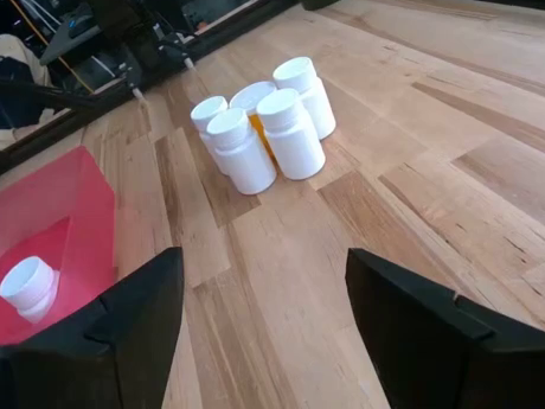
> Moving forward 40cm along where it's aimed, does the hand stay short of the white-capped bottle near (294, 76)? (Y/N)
N.
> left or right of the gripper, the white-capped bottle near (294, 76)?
Right.
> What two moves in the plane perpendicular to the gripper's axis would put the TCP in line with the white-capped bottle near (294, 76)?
Right 3.9cm, up 3.6cm.
